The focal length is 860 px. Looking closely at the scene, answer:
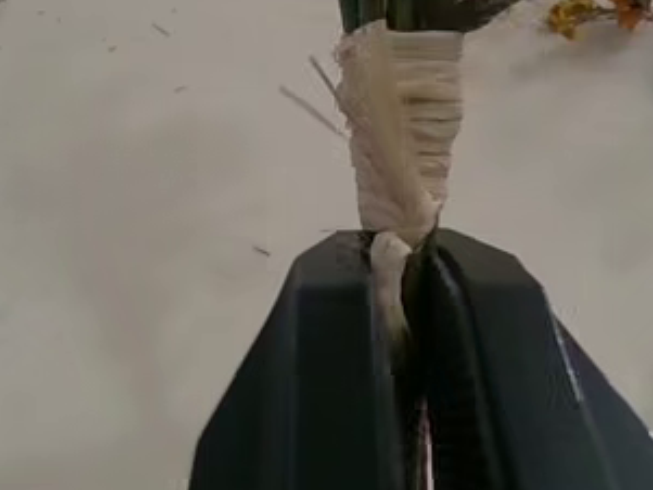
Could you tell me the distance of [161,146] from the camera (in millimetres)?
385

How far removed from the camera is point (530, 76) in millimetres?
393

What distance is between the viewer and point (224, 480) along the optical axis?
6.6cm

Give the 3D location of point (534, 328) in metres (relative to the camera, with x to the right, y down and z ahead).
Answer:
(0.018, 0.007, 0.075)

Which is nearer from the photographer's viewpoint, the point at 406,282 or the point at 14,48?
the point at 406,282

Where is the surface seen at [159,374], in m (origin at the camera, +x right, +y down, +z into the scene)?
(-0.057, 0.043, 0.295)

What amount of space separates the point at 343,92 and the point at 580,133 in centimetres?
28.6

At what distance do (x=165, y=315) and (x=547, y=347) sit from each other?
25.3 cm

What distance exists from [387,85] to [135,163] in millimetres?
299

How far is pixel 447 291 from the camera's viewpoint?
80 mm

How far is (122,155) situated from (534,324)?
0.331 metres

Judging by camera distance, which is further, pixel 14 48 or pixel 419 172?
pixel 14 48

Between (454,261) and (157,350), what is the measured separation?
0.231 metres

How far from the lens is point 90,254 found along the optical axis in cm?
34.0

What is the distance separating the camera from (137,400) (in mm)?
287

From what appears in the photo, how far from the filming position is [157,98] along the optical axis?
41.5 cm

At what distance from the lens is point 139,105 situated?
41.3 cm

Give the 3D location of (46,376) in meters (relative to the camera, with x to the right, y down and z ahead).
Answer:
(-0.096, 0.045, 0.299)

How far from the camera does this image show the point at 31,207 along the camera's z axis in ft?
1.197

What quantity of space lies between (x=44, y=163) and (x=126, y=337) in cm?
12.1
